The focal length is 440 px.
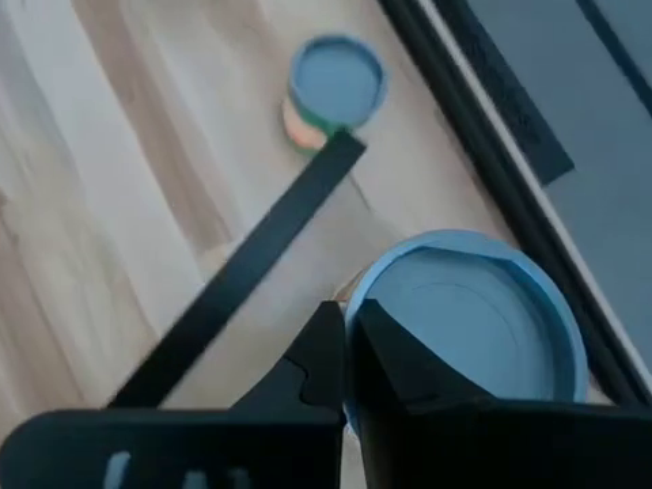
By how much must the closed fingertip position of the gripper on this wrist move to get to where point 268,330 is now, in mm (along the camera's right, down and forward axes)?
(-43, 39, 189)

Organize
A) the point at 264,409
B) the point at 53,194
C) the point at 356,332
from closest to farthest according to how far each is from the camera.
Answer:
the point at 264,409, the point at 356,332, the point at 53,194

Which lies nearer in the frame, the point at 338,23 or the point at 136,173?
the point at 136,173

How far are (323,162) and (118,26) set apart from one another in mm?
185

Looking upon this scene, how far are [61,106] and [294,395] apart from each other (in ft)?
1.058

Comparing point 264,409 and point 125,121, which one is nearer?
point 264,409

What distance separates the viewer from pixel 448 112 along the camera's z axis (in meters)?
0.362

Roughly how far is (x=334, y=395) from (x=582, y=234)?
359 millimetres

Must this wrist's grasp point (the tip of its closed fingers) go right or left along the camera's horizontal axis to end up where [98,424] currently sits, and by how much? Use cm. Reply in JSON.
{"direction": "left", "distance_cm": 2.1}

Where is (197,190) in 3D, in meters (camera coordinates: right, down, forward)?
(-0.091, -0.038, 0.308)

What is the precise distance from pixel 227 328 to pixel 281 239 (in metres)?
0.072

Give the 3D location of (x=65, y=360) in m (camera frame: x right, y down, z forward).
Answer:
(-0.165, 0.073, 0.266)

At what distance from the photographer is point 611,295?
0.347 m

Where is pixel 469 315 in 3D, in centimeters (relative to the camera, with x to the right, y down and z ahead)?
(3.9, 2.0, 12.4)

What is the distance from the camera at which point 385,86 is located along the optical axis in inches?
11.51

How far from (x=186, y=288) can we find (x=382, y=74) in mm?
194

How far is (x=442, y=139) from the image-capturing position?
1.178ft

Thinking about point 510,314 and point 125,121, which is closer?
point 510,314

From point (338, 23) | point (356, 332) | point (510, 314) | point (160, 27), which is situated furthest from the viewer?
point (338, 23)

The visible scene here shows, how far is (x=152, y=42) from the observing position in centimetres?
32.4

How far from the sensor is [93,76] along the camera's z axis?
1.011 ft

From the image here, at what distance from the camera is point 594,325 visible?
1.117 feet

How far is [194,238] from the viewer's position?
0.301 m

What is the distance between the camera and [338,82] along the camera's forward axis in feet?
0.958

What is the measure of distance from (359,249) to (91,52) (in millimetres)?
244

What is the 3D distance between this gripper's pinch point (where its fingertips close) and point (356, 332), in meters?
0.019

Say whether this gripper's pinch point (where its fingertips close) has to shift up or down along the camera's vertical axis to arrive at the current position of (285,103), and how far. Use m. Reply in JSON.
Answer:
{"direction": "up", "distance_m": 0.120}
